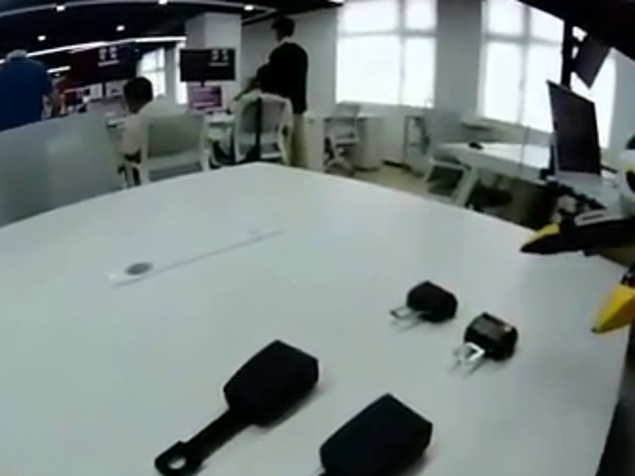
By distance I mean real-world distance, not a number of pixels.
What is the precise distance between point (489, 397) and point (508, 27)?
4312mm

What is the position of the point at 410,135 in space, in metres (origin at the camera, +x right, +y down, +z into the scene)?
(1.043, -1.170, 4.357)

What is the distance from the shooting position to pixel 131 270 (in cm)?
55.5

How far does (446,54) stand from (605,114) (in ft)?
6.00

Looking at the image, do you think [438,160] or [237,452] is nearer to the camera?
[237,452]

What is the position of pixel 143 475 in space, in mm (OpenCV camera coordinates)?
(-125, 167, 232)

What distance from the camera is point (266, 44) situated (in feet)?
18.43

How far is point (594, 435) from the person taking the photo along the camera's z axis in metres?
0.27

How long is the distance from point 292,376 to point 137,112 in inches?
101.70

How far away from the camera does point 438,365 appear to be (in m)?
0.36

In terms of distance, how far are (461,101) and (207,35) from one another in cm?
368.7

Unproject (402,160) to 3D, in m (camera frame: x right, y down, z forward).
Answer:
(0.975, -0.905, 4.492)

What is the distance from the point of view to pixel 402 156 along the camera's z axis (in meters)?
4.49

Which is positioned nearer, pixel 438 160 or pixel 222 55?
pixel 438 160

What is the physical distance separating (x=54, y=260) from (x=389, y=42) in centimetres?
473.5

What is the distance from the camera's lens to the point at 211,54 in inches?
143.10

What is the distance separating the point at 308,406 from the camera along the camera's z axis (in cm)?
31.1

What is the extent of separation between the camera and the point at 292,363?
32.1 centimetres

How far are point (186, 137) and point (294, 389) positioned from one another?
2.48 m

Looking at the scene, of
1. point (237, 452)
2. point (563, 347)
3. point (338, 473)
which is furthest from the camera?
point (563, 347)

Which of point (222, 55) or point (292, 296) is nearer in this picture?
point (292, 296)

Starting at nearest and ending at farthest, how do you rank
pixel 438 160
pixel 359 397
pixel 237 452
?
pixel 237 452 → pixel 359 397 → pixel 438 160

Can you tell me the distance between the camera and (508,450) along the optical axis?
0.26 metres
